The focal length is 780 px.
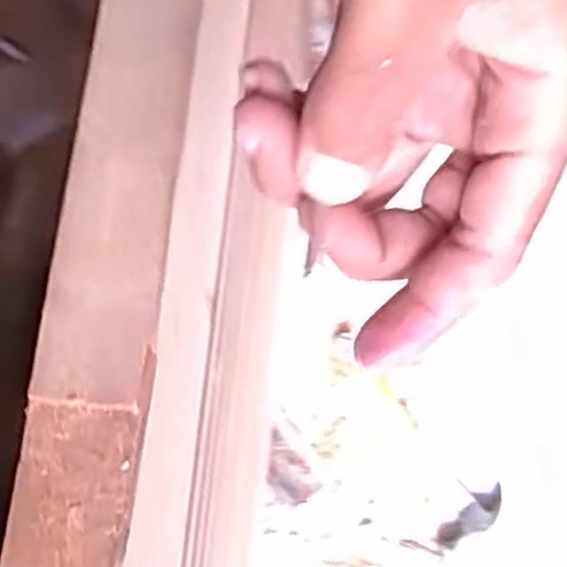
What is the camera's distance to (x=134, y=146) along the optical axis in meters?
0.253

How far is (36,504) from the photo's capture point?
21.1 centimetres

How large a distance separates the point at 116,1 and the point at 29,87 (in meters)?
0.766

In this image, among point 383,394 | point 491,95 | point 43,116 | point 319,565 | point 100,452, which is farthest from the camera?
point 43,116

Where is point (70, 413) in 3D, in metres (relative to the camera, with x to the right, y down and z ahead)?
(-0.060, 0.037, 0.222)

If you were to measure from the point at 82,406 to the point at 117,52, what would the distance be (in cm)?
11.7

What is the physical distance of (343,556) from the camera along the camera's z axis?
77.1 cm

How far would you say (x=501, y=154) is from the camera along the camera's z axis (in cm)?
19.5

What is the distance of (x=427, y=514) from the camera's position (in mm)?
790

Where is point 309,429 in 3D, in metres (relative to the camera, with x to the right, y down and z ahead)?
(0.028, 0.158, 0.829)

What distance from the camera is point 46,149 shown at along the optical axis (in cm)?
96.0

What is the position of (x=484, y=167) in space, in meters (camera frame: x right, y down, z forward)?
(0.051, -0.029, 0.199)

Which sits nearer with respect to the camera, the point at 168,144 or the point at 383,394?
the point at 168,144

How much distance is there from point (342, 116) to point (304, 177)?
2.4cm

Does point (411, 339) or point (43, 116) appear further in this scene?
point (43, 116)

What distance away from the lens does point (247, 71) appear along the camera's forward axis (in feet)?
0.700

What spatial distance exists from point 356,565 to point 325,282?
309mm

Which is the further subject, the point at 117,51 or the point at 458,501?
the point at 458,501

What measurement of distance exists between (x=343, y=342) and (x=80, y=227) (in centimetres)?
63.6

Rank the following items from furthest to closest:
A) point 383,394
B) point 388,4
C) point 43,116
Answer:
point 43,116 → point 383,394 → point 388,4

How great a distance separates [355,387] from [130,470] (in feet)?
2.133

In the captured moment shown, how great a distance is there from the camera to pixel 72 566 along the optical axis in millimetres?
205

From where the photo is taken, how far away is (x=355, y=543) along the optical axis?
0.775 meters
